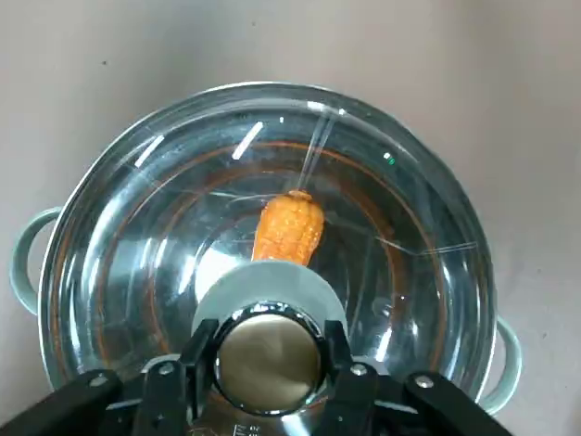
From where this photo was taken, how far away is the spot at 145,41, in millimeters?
Close to 328 mm.
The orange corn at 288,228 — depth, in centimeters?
22.7 cm.
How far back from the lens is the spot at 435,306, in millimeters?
199 mm from the camera.
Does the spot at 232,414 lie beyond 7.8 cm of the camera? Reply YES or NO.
YES
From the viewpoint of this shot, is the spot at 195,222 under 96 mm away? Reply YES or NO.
NO
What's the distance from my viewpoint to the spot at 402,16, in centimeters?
I'd estimate 33.4 cm.
